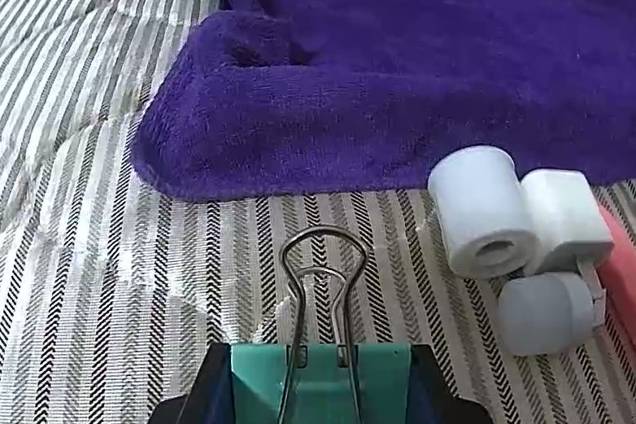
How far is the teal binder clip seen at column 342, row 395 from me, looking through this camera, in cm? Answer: The range from the camera to the teal binder clip seen at column 342, row 395 is 10.4cm.
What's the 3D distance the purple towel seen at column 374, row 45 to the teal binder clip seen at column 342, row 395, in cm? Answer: The straight-line distance between the purple towel seen at column 374, row 45 and the teal binder clip seen at column 342, row 395 is 16.8cm.
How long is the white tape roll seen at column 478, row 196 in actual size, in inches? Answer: At its longest, the white tape roll seen at column 478, row 196 measures roughly 1.6in.
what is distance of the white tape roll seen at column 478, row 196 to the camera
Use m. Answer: Relative to the camera, the white tape roll seen at column 478, row 196 sits at a depth of 0.140m.
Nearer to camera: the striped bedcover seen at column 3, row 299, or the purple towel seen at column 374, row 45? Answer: Of the striped bedcover seen at column 3, row 299 and the purple towel seen at column 374, row 45, the camera is closer to the striped bedcover.
